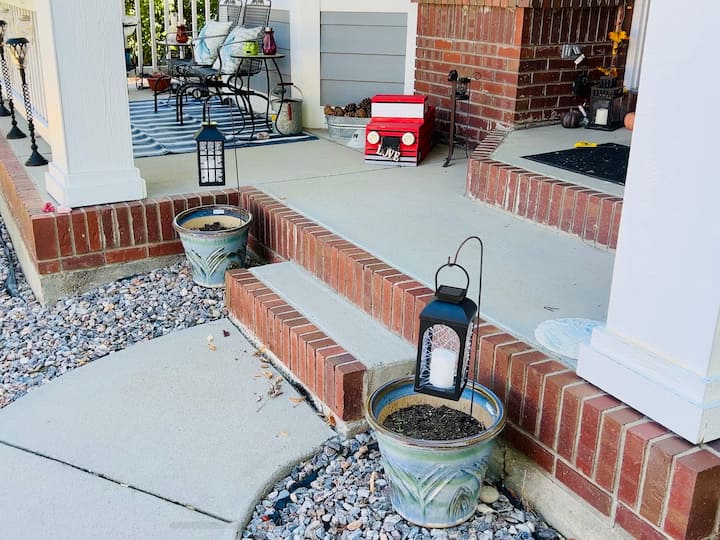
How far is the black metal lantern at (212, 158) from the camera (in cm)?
362.1
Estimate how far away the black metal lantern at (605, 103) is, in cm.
416.4
